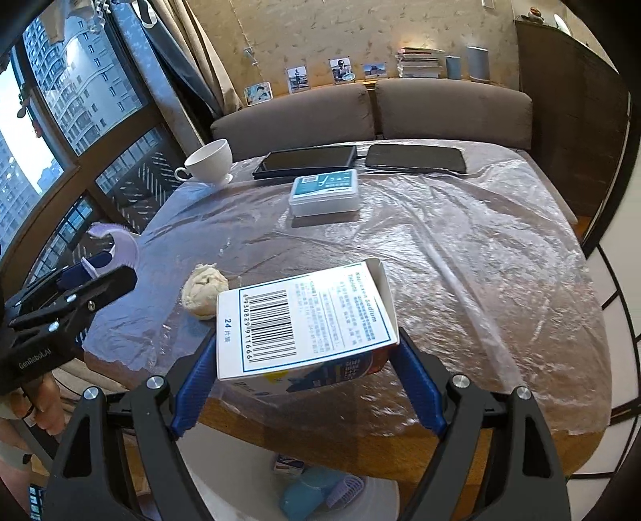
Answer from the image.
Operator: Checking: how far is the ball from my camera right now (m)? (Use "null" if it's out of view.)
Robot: 0.223
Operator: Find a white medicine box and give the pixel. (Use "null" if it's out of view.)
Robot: x=305, y=321
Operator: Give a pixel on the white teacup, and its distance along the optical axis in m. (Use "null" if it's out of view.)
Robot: x=210, y=160, 0.351 metres
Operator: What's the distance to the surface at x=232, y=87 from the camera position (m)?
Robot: 1.154
